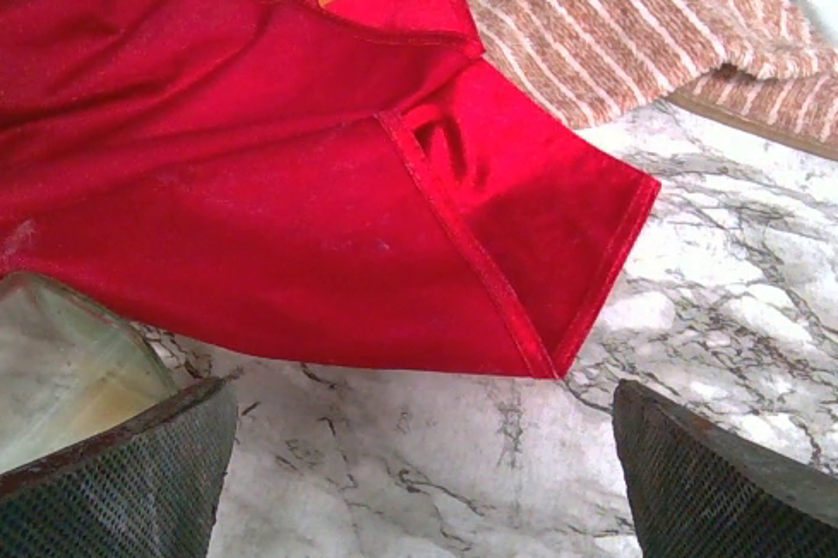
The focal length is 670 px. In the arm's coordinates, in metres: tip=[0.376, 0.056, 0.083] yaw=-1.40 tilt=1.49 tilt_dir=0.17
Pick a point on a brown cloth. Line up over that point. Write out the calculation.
Brown cloth: at (605, 14)
Where the gripper would land: (395, 509)
Gap right in the image ≈ 0.090 m
Gap up in the image ≈ 0.218 m
Image right, in the arm's axes = (cos(yaw), sin(yaw)) = (cos(-1.40), sin(-1.40)) = (0.170, -0.985)
Image up, in the arm's axes = (-sin(yaw), cos(yaw)) = (0.985, 0.170)
Move = gap right · image right + gap up · image up = 0.090 · (0.170, -0.985) + 0.218 · (0.985, 0.170) = (0.230, -0.052) m
Goal = tip + move = (0.376, 0.056) + (0.230, -0.052) = (0.606, 0.004) m
Length of the move = √(0.230² + (-0.052)²) = 0.236 m
Lined up to begin with (within 0.02 m)? 0.236 ≥ 0.02, so no
